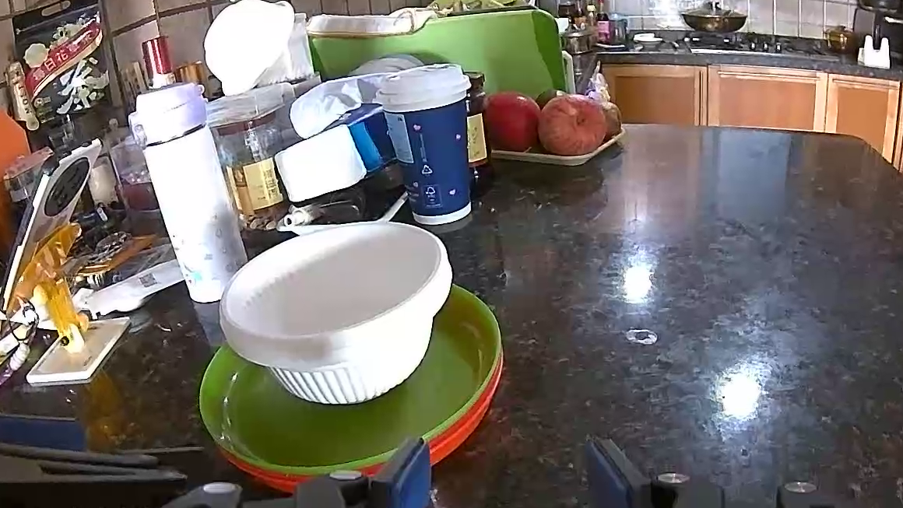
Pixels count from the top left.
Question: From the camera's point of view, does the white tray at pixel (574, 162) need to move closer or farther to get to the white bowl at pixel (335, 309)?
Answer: closer

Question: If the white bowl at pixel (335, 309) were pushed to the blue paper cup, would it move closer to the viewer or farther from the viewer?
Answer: farther

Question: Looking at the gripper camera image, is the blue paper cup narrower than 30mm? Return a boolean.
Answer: False

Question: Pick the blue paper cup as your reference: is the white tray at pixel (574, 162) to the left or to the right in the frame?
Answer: right

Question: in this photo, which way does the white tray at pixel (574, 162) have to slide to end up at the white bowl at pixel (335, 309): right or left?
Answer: left

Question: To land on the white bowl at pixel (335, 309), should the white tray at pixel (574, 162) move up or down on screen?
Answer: down

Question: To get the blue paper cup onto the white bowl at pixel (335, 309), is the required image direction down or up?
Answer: down

